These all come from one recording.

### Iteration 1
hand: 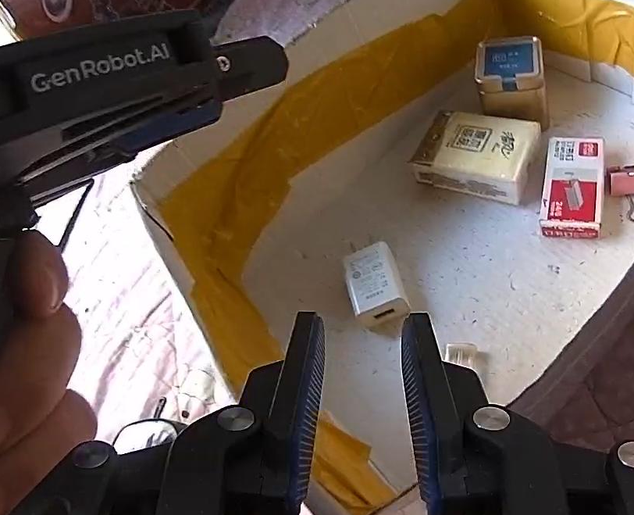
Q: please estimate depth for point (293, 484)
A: ~7.6 cm

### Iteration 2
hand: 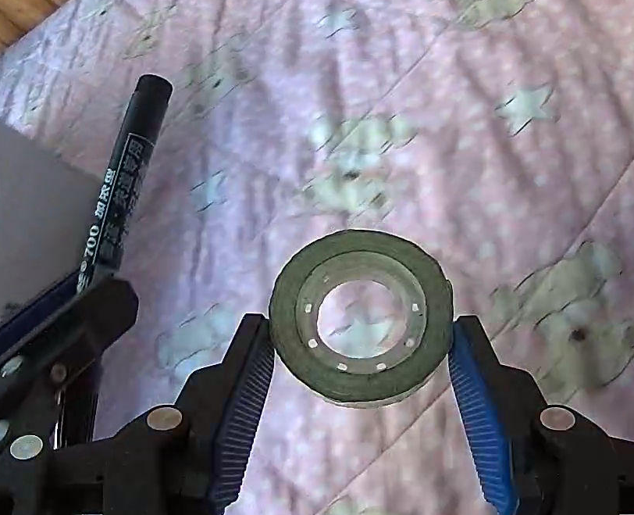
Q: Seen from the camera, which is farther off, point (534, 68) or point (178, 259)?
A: point (178, 259)

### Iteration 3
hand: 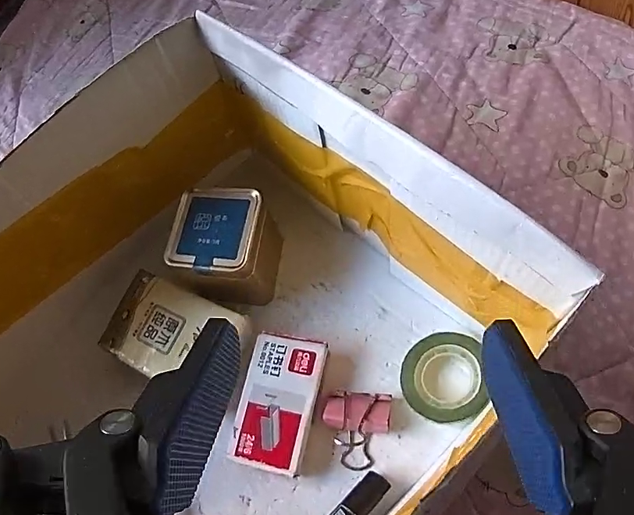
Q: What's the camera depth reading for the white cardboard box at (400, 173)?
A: ~17.2 cm
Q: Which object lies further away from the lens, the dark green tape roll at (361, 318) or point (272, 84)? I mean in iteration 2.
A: point (272, 84)
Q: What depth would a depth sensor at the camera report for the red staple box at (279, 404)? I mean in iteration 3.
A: ~23.2 cm
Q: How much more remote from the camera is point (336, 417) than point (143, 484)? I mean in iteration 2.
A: ~12.8 cm
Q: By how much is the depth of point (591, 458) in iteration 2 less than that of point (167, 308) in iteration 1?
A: 30.3 cm
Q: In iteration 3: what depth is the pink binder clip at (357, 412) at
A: ~23.4 cm
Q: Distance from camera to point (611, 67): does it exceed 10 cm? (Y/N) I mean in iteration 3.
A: Y
